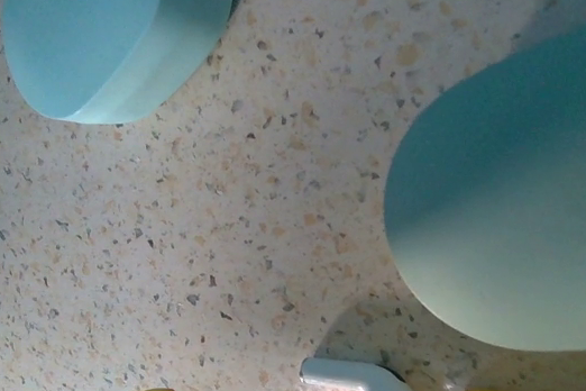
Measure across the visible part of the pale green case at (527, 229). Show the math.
Physical span ≈ 4.0 cm
Endpoints: (527, 49), (527, 349)
Apparent span = 349 − 49 = 300 px
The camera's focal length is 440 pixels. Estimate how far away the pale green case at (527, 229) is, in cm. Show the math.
Depth = focal length × physical span ÷ apparent span = 440 × 4.0 ÷ 300 = 5.9 cm
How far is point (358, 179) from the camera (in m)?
0.094
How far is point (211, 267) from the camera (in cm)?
11.9
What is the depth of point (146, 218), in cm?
12.7
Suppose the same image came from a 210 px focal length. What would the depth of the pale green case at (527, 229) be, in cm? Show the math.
Depth = focal length × physical span ÷ apparent span = 210 × 4.0 ÷ 300 = 2.8 cm
